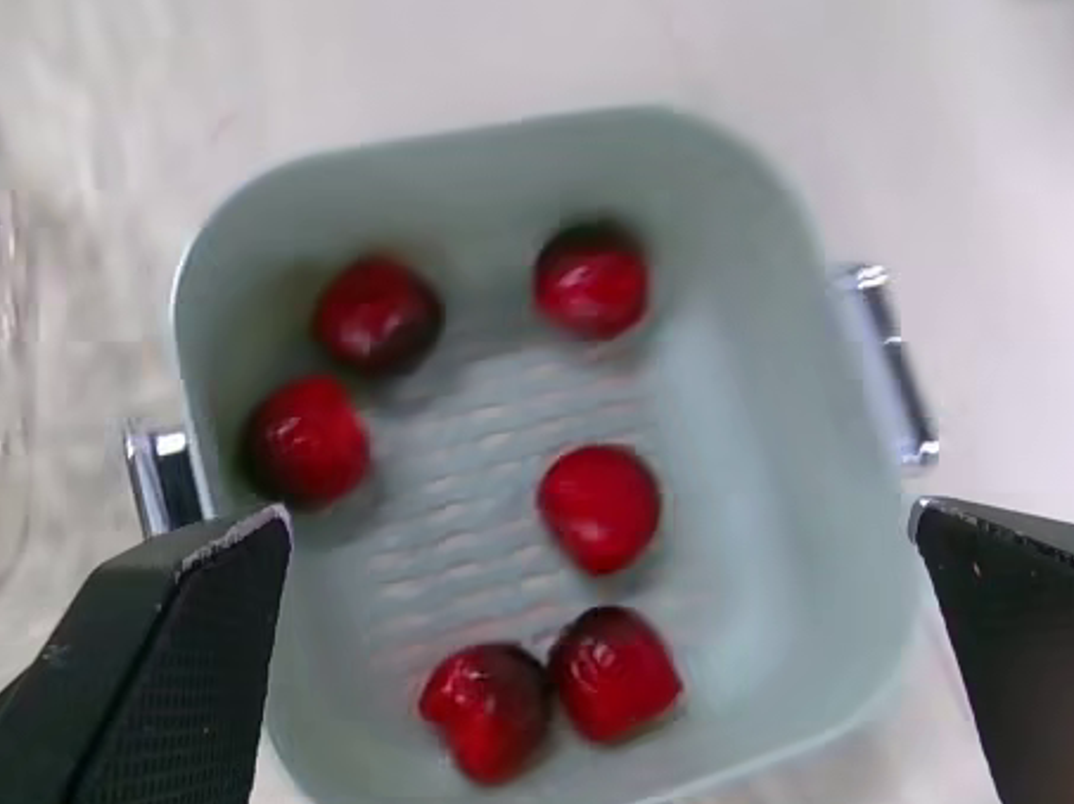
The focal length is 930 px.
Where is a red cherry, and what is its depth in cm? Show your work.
Position in the image: (598, 492)
Edges: (557, 460), (644, 547)
Size in pixels = √((644 - 557)² + (547 - 460)²) = 123 px
Actual size ≈ 3.2 cm
Depth = focal length × actual size / size in pixels = 930 × 3.2 / 123 = 24.2 cm
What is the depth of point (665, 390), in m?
0.26
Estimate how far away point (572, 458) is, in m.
0.24
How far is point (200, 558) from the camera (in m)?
0.08
